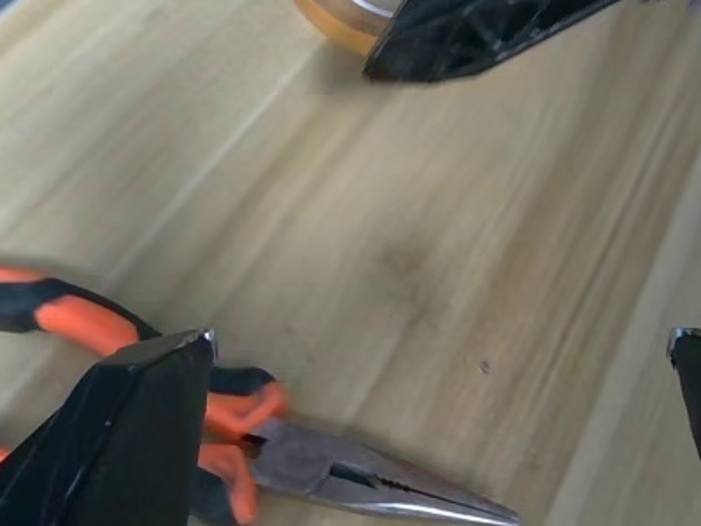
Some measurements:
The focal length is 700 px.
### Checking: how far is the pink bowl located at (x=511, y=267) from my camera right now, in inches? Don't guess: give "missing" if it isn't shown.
missing

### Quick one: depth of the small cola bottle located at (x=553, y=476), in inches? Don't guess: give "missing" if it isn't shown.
missing

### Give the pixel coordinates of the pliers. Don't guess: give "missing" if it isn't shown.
(x=230, y=465)

